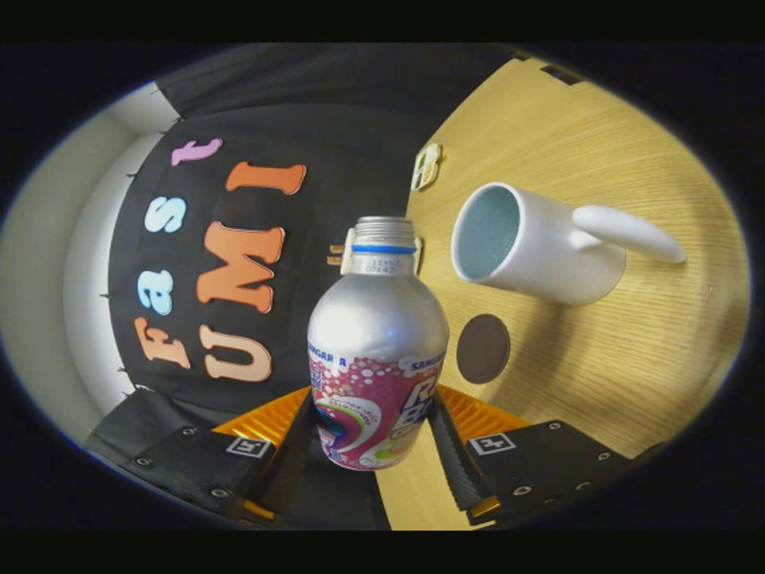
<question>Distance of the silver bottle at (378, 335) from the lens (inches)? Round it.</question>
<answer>approx. 4 in</answer>
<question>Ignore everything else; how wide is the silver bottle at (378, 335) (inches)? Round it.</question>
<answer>approx. 2 in</answer>
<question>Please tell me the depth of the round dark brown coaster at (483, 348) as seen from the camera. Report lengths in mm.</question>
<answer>approx. 262 mm</answer>
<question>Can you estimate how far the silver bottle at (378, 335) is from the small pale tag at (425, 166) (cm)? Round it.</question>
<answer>approx. 51 cm</answer>
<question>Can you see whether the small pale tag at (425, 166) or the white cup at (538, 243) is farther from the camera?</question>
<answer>the small pale tag</answer>
